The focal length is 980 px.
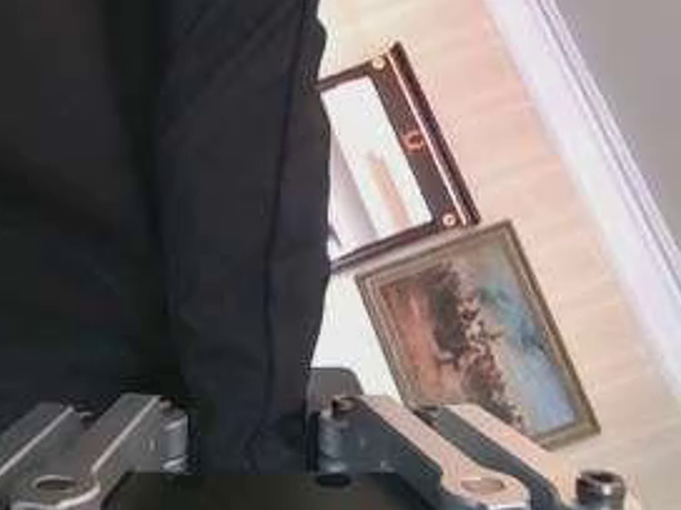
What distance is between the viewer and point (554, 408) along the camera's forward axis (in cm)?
373.9

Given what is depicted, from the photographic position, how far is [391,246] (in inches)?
147.36

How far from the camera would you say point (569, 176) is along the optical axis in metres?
3.867

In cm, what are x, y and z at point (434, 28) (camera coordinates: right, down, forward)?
(36.5, -90.2, 391.8)

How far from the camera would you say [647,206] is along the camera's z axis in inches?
151.18

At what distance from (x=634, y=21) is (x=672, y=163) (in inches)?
20.52

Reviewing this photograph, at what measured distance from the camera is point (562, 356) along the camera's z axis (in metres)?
3.766

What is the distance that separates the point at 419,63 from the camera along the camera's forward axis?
3.896 meters

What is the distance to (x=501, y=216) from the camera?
3833mm

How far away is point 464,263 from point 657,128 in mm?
821

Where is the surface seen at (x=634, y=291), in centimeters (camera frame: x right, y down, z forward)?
(106.0, 12.2, 382.3)

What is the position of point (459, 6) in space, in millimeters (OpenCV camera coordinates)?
(466, -995, 3935)

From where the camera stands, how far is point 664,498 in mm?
3714

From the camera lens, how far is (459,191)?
3773 mm
